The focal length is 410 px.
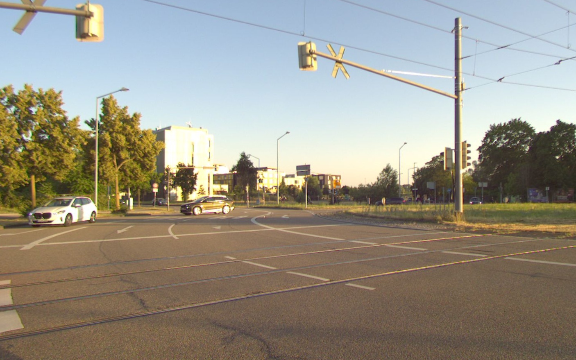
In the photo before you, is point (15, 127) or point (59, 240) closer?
point (59, 240)

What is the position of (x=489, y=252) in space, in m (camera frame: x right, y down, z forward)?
(4.65, 1.64, 9.19)

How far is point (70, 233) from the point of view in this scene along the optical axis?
61.0ft

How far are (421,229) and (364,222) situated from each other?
482 centimetres

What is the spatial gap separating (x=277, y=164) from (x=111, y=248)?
154ft

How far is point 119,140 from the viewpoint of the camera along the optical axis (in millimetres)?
36674

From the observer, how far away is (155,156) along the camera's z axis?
40659 mm

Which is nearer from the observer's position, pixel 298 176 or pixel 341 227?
pixel 341 227

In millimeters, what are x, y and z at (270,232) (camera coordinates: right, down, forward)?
(-650, 2021, 16210)

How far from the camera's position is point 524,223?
55.3 ft

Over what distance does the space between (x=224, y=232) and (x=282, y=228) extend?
271cm

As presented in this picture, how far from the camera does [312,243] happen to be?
11.8m

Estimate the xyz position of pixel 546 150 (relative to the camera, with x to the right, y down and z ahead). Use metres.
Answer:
(47.97, -5.22, 73.62)

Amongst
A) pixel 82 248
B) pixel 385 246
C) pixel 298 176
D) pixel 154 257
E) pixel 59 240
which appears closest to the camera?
pixel 154 257

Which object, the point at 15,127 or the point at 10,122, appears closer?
the point at 15,127

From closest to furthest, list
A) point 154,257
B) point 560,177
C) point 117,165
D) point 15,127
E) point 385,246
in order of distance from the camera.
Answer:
point 154,257 < point 385,246 < point 15,127 < point 117,165 < point 560,177

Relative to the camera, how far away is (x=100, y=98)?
34.3 meters

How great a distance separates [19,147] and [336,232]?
23.9 m

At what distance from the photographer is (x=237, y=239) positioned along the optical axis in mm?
13700

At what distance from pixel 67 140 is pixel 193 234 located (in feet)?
55.1

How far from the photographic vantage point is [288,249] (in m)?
10.7

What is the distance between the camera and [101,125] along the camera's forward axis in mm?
38546

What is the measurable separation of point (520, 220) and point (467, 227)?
4.36 metres
